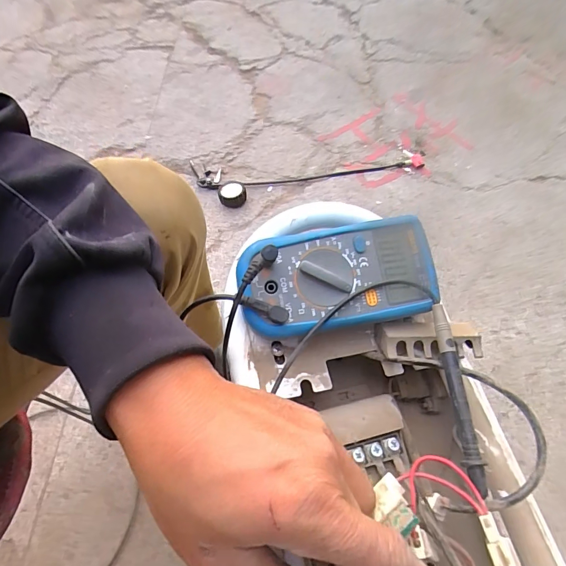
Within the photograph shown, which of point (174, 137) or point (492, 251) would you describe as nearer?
point (492, 251)

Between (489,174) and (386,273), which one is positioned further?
(489,174)

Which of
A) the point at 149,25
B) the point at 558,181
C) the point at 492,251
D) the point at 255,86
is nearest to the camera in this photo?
the point at 492,251

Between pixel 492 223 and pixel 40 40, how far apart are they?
5.921 ft

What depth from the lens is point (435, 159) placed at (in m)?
1.082

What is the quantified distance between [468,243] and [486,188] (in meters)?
0.204

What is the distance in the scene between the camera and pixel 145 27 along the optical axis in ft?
5.014

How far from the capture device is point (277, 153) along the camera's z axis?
1106mm

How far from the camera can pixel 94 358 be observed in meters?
0.180

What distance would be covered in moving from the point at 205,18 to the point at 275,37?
274 mm

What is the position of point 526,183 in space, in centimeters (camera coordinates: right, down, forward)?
(64.5, -26.3, 101.3)

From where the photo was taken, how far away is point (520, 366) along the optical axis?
756 mm

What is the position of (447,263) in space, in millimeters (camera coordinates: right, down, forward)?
(386, -46, 900)

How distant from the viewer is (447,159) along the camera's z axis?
1083 millimetres

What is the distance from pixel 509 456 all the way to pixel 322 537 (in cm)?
16.0

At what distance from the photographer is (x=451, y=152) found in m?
1.097

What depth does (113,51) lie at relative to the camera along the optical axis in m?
1.407

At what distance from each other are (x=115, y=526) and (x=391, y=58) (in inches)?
62.64

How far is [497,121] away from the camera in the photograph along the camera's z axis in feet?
3.771

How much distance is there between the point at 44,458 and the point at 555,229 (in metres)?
1.205

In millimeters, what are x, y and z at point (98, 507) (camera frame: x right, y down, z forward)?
(-309, 376, 642)

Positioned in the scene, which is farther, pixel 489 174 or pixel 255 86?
pixel 255 86

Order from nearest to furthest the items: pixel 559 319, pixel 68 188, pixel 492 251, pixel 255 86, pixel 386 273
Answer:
pixel 68 188
pixel 386 273
pixel 559 319
pixel 492 251
pixel 255 86
